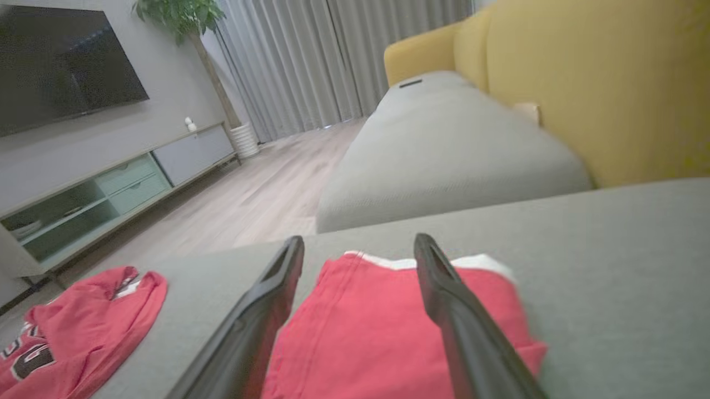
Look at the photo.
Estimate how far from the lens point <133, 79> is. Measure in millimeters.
approximately 2362 millimeters
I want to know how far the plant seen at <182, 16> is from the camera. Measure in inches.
approximately 110.2 inches
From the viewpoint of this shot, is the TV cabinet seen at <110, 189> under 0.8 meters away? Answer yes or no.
no
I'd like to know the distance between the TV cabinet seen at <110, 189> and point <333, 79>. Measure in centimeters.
approximately 266.2 centimeters
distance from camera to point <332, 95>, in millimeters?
approximately 3661 millimeters
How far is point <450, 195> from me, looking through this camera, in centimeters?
approximately 53.1 centimeters
